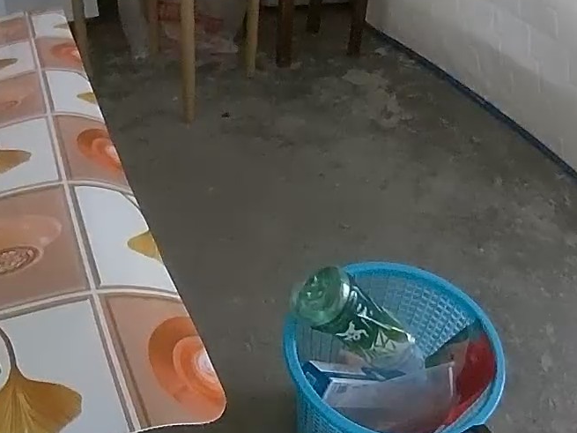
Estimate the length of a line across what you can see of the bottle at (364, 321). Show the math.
Actual size ≈ 5.9 cm
Edge pixels: (343, 345), (379, 306)
Apparent size = √((379 − 343)² + (345 − 306)²) = 53 px
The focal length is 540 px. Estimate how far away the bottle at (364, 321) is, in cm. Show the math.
Depth = focal length × actual size ÷ apparent size = 540 × 5.9 ÷ 53 = 60.1 cm
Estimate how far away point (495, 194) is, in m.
1.12
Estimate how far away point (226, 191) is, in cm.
110.0
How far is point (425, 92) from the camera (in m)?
1.47
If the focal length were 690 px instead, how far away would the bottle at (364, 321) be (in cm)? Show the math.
Depth = focal length × actual size ÷ apparent size = 690 × 5.9 ÷ 53 = 76.8 cm
